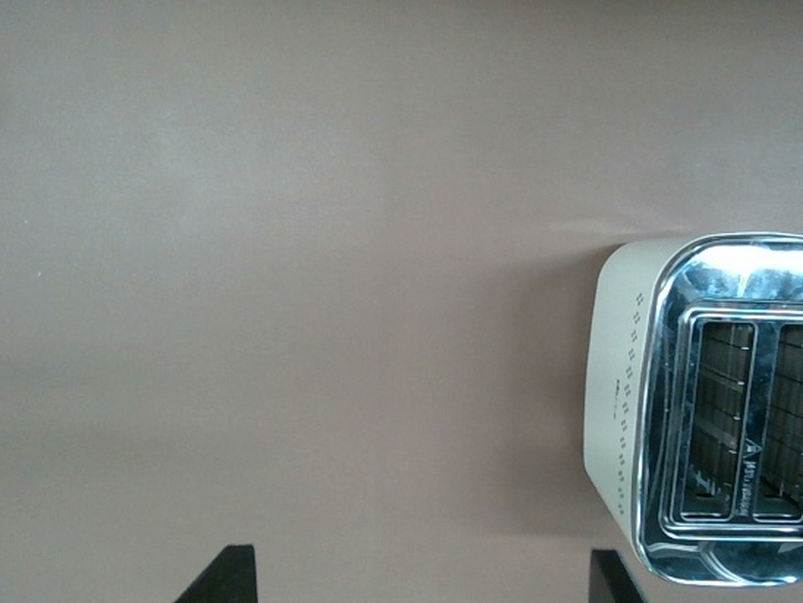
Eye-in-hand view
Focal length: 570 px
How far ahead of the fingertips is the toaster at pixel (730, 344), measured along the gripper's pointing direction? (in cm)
Approx. 22.6 cm
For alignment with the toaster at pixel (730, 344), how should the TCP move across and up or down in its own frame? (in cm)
Right: 19.4 cm / up: 4.1 cm
